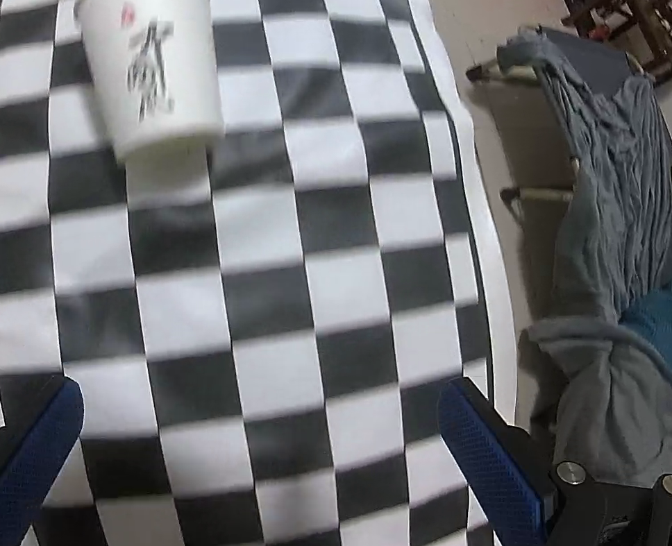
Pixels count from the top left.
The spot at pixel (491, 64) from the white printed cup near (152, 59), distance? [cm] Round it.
123 centimetres
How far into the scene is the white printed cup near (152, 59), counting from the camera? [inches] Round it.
6 inches
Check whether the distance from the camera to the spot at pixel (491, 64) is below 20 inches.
no
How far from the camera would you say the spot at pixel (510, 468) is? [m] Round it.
0.08 metres
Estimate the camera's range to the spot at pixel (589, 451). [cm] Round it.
90 centimetres
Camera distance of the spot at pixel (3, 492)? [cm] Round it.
6 centimetres
